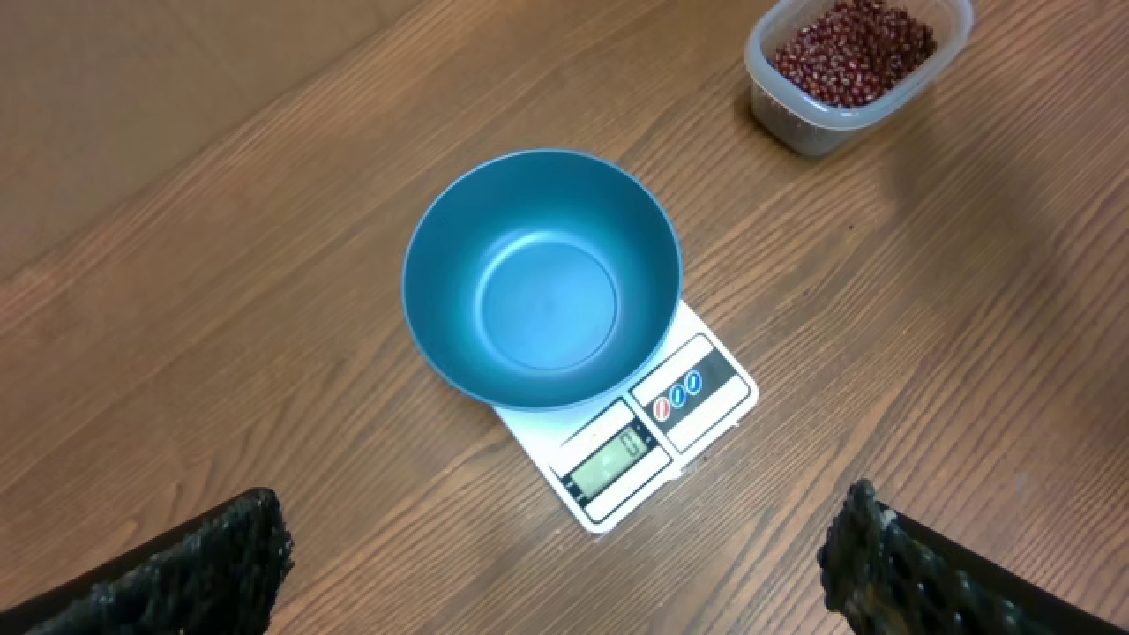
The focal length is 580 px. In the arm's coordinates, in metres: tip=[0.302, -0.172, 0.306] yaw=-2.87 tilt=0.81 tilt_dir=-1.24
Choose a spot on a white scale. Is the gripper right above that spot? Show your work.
White scale: at (613, 447)
Spot straight below the gripper: (593, 529)
Offset right in the image ≈ 0.014 m
Offset up in the image ≈ 0.052 m
Image right, in the arm's axes = (cos(yaw), sin(yaw)) = (cos(-2.87), sin(-2.87)) = (-0.963, -0.268)
Image up, in the arm's axes = (-sin(yaw), cos(yaw)) = (0.268, -0.963)
Move = offset right * image right + offset up * image up = 0.014 * (-0.963, -0.268) + 0.052 * (0.268, -0.963) = (0.000, -0.054) m
Goal = tip + move = (0.302, -0.172) + (0.000, -0.054) = (0.302, -0.226) m
Length of the move = sqrt(0.000^2 + (-0.054)^2) = 0.054 m
Lined up (within 0.02 m)? 0.054 >= 0.02, so no
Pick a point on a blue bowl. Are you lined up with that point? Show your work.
Blue bowl: at (542, 263)
Spot straight below the gripper: (593, 529)
Offset right in the image ≈ -0.036 m
Offset up in the image ≈ 0.180 m
Image right, in the arm's axes = (cos(yaw), sin(yaw)) = (cos(-2.87), sin(-2.87)) = (-0.963, -0.268)
Image up, in the arm's axes = (-sin(yaw), cos(yaw)) = (0.268, -0.963)
Move = offset right * image right + offset up * image up = -0.036 * (-0.963, -0.268) + 0.180 * (0.268, -0.963) = (0.083, -0.164) m
Goal = tip + move = (0.302, -0.172) + (0.083, -0.164) = (0.385, -0.336) m
Length of the move = sqrt(0.083^2 + (-0.164)^2) = 0.184 m
Lined up (within 0.02 m)? 0.184 >= 0.02, so no
